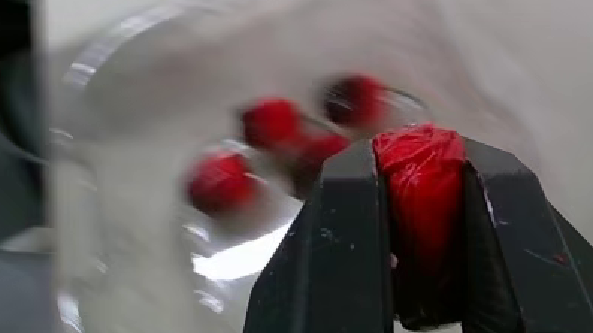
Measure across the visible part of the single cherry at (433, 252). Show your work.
True span ≈ 2.8 cm
Edges: (416, 125), (443, 323)
Span in pixels = √((443 − 416)² + (323 − 125)²) = 200 px
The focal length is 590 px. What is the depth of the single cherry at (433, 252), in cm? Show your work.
Depth = focal length × true span / span in pixels = 590 × 2.8 / 200 = 8.3 cm
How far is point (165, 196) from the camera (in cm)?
29.5
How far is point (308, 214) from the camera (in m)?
0.071
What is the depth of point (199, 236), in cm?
27.9
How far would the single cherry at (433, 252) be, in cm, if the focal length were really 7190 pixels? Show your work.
Depth = focal length × true span / span in pixels = 7190 × 2.8 / 200 = 100.7 cm
